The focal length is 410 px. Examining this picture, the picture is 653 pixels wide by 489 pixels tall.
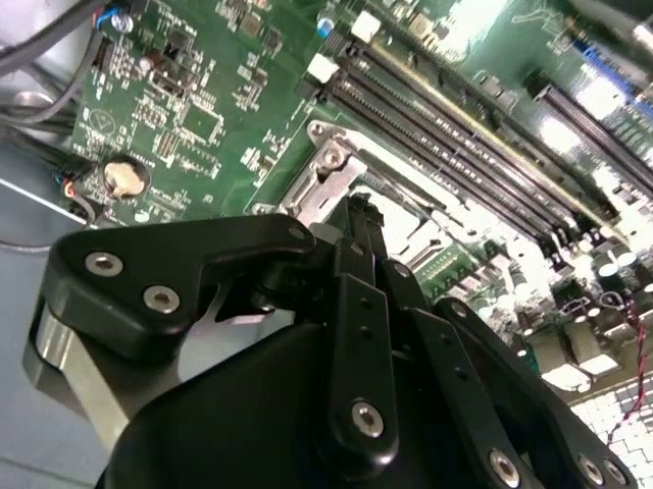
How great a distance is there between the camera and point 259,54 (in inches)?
6.34

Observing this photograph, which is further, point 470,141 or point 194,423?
point 470,141

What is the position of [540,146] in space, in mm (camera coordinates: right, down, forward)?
(92, -41, 171)

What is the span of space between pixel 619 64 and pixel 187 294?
0.412ft

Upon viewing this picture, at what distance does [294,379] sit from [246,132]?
136 mm

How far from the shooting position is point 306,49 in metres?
0.157

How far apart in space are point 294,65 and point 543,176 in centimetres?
10.4

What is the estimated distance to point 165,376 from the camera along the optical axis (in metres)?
0.072

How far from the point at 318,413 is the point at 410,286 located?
62 mm

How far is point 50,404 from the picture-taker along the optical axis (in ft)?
0.541

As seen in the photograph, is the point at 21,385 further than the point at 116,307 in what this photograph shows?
Yes

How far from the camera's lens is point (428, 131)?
171 millimetres

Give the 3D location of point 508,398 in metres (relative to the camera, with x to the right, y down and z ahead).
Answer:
(0.044, 0.038, 0.097)

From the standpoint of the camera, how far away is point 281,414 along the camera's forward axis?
0.221 ft

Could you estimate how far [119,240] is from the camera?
0.080 meters

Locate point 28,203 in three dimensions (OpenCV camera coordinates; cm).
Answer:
(-15.7, -2.0, 21.1)

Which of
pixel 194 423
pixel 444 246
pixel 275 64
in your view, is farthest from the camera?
pixel 444 246

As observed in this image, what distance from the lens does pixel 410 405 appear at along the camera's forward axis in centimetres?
8.0

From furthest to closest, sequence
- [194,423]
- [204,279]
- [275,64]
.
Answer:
[275,64], [204,279], [194,423]

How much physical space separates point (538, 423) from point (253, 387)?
0.211ft

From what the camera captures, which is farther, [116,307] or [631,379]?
[631,379]

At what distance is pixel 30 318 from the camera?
0.591ft

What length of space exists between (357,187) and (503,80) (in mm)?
74
